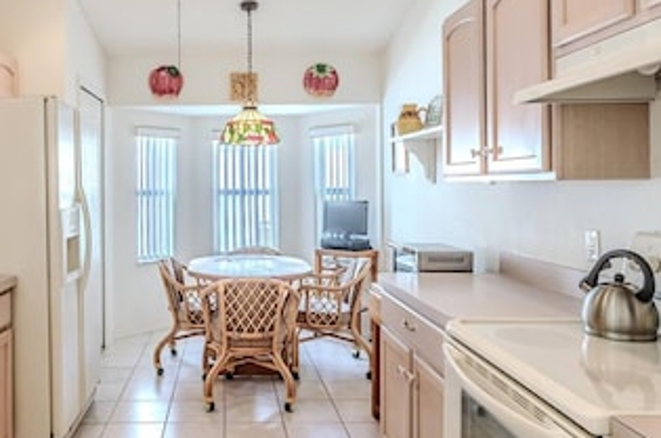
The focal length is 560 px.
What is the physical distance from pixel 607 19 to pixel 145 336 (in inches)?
182

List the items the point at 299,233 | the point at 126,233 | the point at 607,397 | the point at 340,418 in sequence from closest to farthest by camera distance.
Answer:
the point at 607,397 → the point at 340,418 → the point at 126,233 → the point at 299,233

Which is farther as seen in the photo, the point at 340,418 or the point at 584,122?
the point at 340,418

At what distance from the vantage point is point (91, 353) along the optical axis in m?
3.29

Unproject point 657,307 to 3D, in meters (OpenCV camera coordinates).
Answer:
(0.93, 0.25, 1.67)

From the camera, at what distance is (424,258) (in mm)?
2880

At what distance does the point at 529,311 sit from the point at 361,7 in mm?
2912

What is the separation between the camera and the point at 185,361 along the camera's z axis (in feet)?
14.5

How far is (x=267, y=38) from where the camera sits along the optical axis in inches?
183

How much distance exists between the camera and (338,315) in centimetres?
420

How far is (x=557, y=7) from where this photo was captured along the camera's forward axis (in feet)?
5.81

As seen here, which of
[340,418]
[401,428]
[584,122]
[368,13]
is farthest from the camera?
[368,13]

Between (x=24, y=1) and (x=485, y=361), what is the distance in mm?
3494

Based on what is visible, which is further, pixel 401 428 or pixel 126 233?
pixel 126 233

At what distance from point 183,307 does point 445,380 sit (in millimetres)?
2625

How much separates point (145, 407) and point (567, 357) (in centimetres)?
276

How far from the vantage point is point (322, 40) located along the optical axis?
4732 mm

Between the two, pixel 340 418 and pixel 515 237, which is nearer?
pixel 515 237

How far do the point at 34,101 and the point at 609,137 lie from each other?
2501 millimetres

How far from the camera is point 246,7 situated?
4050 millimetres

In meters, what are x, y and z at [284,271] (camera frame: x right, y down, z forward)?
(-0.35, 0.38, 4.15)

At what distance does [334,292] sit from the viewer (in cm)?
411

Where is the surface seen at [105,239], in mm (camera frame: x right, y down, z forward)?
(-1880, 165, 4603)
